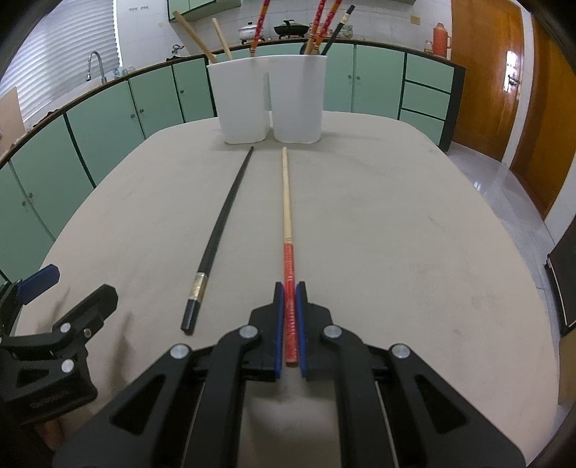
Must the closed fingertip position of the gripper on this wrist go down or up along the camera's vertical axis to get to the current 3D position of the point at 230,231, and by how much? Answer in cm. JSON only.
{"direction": "up", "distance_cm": 4.0}

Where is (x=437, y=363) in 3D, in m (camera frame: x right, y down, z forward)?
(0.086, 0.074, 0.090)

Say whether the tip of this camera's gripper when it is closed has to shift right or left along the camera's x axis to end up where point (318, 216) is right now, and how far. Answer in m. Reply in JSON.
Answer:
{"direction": "right", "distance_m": 0.022}

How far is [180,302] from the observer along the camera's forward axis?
12.8 centimetres

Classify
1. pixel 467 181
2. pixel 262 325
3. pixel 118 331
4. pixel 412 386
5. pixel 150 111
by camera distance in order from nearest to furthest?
pixel 412 386
pixel 262 325
pixel 118 331
pixel 467 181
pixel 150 111

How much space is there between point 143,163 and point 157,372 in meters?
0.348

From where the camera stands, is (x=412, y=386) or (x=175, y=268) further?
(x=175, y=268)

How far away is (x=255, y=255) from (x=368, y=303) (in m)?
0.083

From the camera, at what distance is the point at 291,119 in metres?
0.257

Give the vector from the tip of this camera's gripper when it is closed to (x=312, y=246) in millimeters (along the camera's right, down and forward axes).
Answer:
(15, -29, 27)

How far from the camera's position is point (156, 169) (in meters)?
0.265

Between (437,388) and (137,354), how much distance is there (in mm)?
156

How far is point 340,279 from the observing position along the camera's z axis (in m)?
0.137

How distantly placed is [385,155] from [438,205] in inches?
4.09

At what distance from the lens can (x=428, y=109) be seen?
1.192 m

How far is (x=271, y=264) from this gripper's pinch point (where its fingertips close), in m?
0.029

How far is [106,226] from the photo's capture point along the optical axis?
0.188 meters

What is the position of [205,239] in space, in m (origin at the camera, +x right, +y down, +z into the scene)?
(-0.067, 0.003, 0.166)

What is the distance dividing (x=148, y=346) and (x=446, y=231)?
245mm

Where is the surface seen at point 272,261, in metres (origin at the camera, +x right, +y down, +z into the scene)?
(-0.012, 0.017, 0.149)

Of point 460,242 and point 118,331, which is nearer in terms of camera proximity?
point 118,331

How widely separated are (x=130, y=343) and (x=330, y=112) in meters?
0.464

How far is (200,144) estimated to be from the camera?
1.009ft

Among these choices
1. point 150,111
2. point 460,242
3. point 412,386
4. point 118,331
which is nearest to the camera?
point 412,386

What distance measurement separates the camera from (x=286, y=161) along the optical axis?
238 millimetres

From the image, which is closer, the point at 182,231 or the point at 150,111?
the point at 182,231

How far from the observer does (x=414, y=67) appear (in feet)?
3.310
